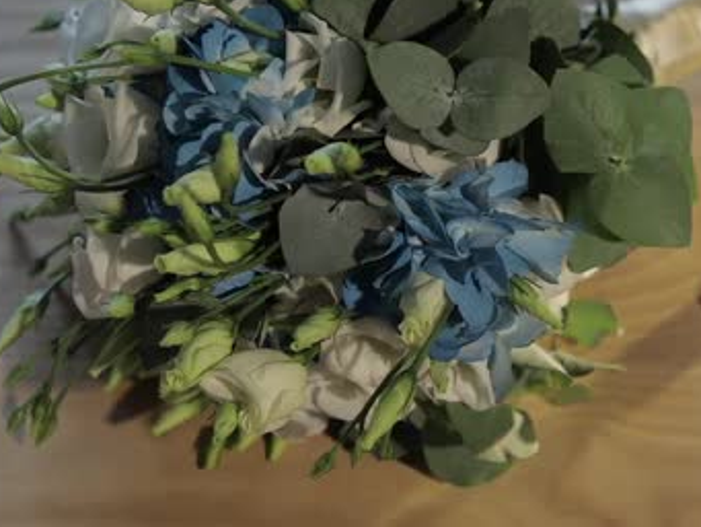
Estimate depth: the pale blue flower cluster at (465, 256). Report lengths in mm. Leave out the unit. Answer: 685
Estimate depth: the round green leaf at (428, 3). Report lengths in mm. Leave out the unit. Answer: 711
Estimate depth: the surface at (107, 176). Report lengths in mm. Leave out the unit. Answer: 712
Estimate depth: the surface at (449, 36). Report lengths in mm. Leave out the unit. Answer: 713
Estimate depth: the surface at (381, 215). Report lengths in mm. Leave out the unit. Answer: 702
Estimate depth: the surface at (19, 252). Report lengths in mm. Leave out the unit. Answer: 880
